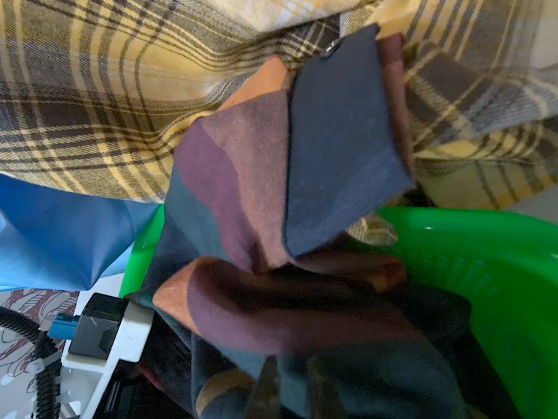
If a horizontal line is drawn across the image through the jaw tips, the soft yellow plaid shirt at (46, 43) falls above it.
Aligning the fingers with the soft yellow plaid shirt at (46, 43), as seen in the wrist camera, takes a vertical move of 7.9 cm up.
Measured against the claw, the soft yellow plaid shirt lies left.
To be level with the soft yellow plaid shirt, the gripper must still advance 14.8 cm.
